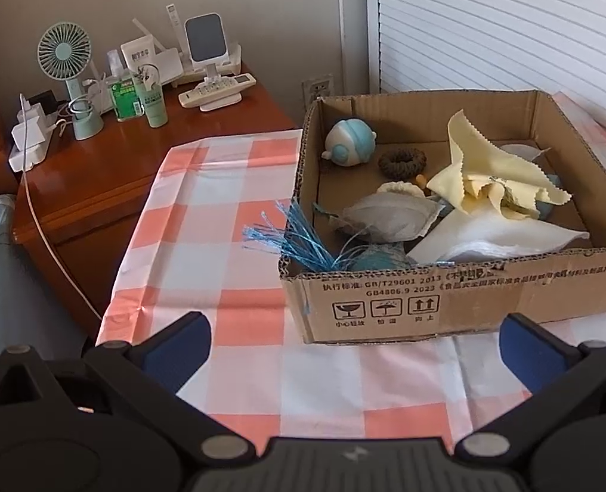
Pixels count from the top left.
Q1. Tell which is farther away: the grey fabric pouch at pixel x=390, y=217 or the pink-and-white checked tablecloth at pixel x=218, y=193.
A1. pink-and-white checked tablecloth

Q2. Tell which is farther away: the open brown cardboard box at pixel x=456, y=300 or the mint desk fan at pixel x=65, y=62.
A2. mint desk fan

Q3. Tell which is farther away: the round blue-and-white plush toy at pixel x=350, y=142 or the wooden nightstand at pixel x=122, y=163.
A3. wooden nightstand

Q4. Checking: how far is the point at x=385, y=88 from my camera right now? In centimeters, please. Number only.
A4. 104.0

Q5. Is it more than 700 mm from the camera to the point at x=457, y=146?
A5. No

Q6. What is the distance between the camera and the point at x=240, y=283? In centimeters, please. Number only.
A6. 37.6

